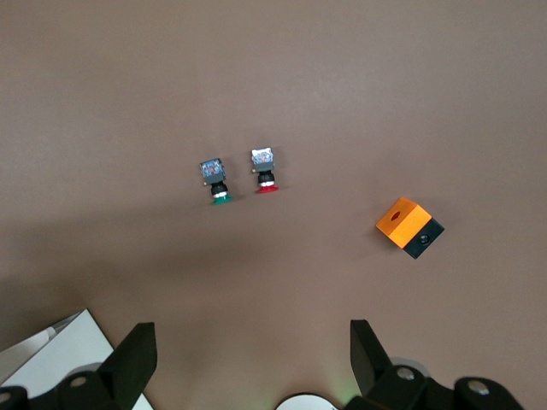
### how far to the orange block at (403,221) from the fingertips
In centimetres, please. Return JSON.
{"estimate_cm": 44.2}

